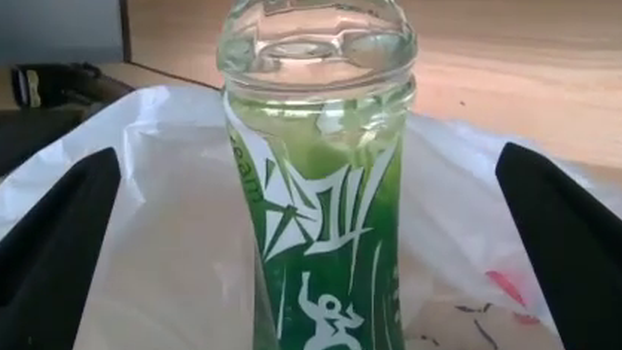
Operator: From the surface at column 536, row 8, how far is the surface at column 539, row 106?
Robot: Roughly 9.1 cm in a straight line.
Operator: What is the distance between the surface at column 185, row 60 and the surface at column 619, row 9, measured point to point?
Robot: 47.5 cm or so.
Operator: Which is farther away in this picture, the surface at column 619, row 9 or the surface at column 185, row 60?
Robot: The surface at column 185, row 60 is deeper.
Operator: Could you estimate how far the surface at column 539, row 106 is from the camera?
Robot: Its depth is about 47.7 cm.
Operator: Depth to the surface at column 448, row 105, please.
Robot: Roughly 51.2 cm from the viewpoint.
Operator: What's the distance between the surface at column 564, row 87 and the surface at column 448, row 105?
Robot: Straight line: 10.5 cm.
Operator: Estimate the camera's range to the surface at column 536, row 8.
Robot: Approximately 44.3 cm.
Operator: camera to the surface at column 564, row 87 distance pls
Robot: It's about 46.1 cm away.
